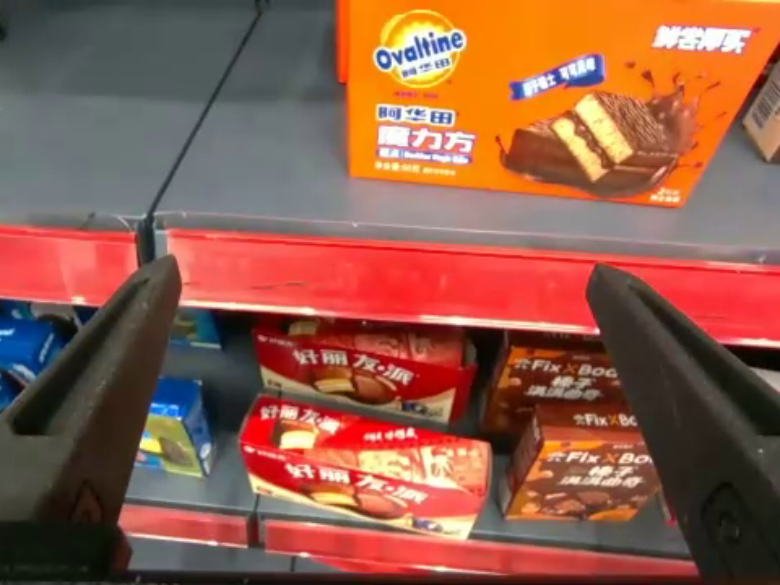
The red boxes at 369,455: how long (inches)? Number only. 9
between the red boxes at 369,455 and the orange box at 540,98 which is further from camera red boxes
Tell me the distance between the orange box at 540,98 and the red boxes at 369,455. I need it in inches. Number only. 14
